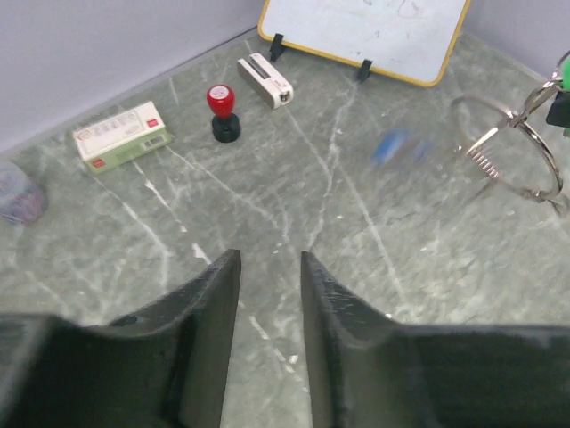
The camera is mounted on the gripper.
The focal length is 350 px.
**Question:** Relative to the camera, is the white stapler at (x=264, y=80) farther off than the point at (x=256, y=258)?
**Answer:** Yes.

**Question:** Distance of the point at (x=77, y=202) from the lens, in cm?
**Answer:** Around 44.5 cm.

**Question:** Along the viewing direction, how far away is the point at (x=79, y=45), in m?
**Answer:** Around 0.470 m.

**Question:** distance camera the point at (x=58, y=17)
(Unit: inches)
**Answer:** Around 16.9 in.

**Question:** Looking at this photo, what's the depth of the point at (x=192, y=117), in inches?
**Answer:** Around 20.3 in.

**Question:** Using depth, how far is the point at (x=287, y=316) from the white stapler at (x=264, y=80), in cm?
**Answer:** Around 34.1 cm.

